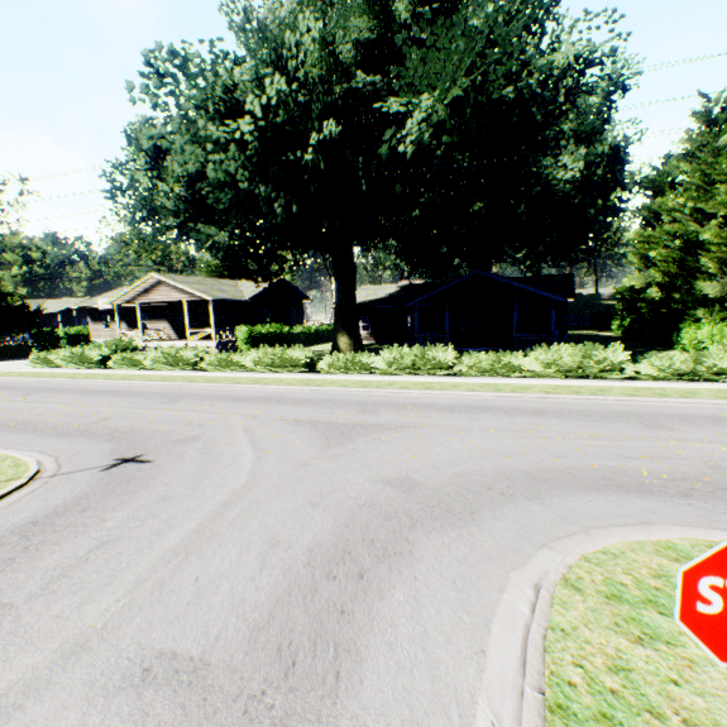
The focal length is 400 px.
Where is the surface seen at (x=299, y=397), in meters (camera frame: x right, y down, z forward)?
(-2.47, 1.35, 15.75)

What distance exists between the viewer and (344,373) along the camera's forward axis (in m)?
20.8

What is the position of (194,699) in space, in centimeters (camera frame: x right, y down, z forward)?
(-146, 291, 352)

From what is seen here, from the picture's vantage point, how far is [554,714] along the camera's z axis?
10.1 feet

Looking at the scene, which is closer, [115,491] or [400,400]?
[115,491]

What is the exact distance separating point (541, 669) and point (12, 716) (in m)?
4.52

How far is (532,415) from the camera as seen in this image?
39.0ft

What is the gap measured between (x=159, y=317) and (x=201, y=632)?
4180cm

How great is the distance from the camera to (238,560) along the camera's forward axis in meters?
5.46

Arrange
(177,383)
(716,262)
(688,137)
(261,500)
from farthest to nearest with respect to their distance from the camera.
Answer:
1. (688,137)
2. (716,262)
3. (177,383)
4. (261,500)

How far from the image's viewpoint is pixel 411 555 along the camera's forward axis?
535 cm

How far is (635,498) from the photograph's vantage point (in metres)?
6.56

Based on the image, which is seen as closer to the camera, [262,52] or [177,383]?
[262,52]

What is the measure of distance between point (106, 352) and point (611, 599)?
2946 cm

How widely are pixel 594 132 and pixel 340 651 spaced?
47.9 meters

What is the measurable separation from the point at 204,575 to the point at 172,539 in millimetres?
1195

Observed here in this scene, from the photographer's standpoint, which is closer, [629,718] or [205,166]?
[629,718]

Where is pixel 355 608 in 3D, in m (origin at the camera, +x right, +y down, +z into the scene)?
(-0.08, 2.73, 4.47)

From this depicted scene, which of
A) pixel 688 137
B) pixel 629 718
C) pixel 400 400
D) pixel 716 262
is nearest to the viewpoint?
pixel 629 718

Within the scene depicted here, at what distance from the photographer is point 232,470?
857 centimetres

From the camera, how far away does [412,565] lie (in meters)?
5.13

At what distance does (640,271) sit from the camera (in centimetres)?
3812

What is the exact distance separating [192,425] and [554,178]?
35.0 meters
